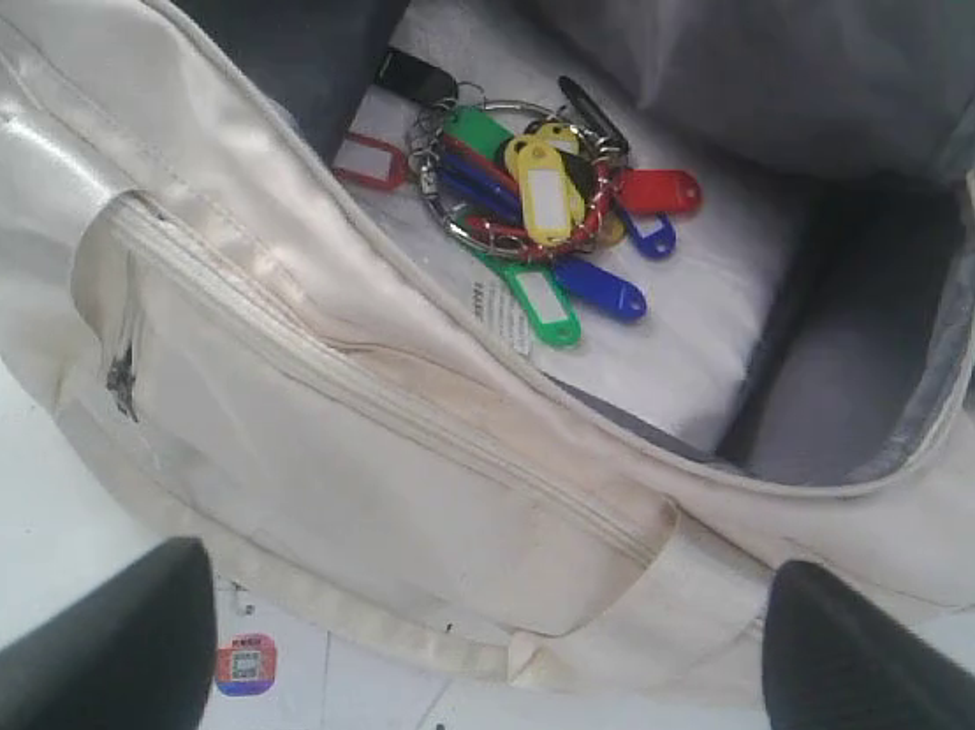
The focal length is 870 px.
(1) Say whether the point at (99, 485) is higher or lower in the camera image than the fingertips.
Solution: Higher.
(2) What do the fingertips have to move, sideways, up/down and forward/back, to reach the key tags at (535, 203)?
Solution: Right 20 millimeters / up 14 millimeters / forward 280 millimeters.
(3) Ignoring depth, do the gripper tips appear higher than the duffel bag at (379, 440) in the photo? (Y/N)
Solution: N.
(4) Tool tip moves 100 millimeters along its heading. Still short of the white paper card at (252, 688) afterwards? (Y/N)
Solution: Y.
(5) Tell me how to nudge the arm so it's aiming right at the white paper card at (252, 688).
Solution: Left 104 millimeters / down 185 millimeters.
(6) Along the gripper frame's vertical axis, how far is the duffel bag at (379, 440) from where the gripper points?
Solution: Down 46 millimeters.
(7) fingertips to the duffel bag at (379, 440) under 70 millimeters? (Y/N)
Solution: N.
